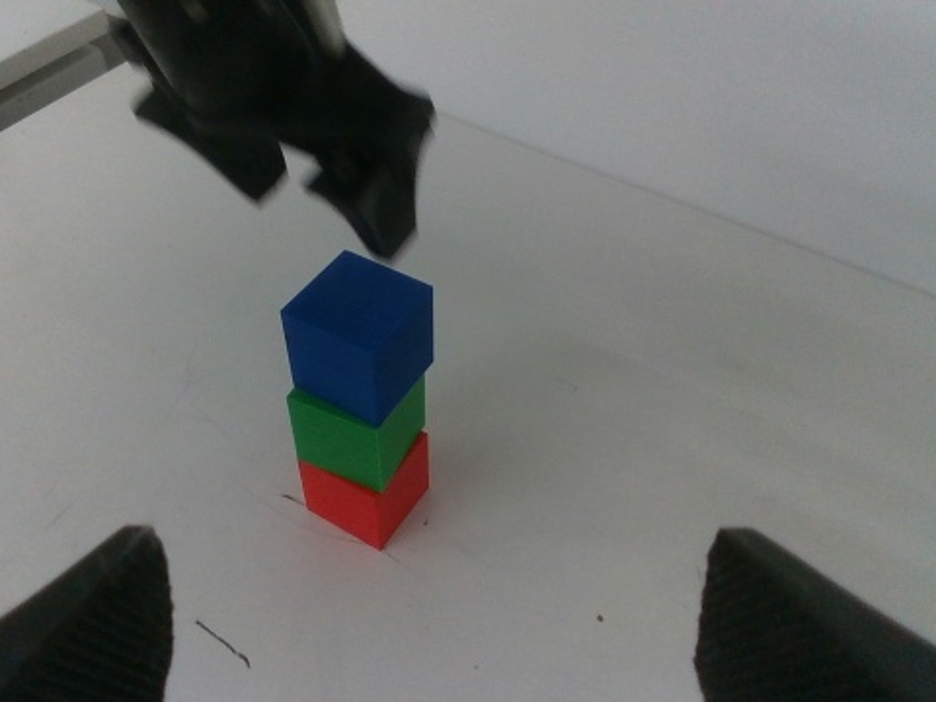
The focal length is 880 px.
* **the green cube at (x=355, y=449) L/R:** Left
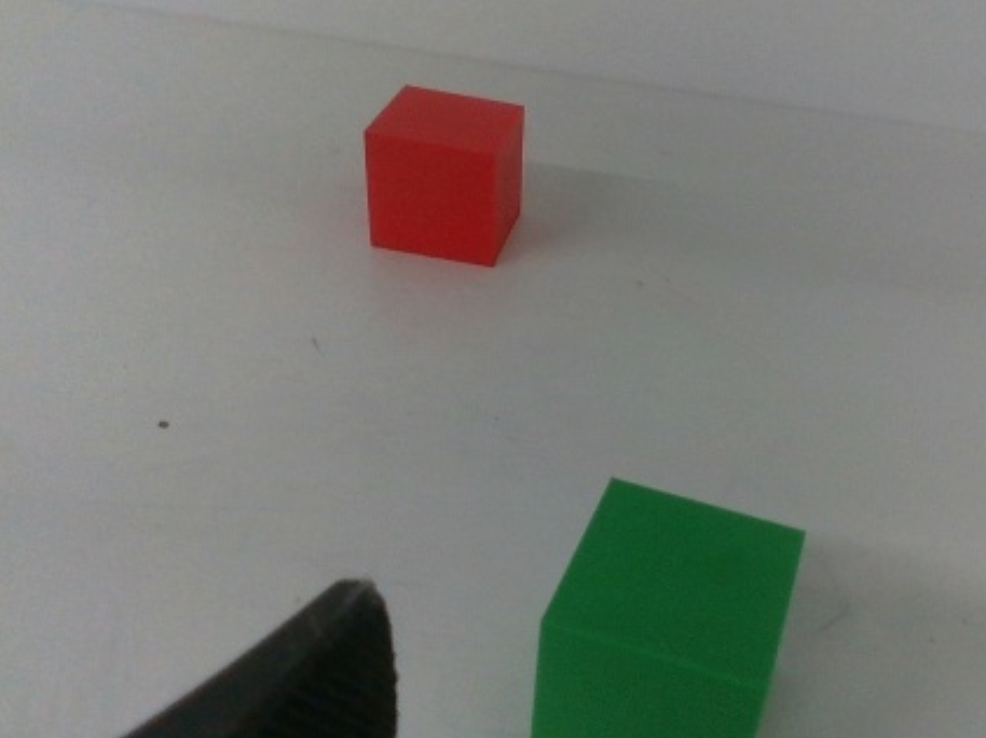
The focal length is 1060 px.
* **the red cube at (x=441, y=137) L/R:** Left
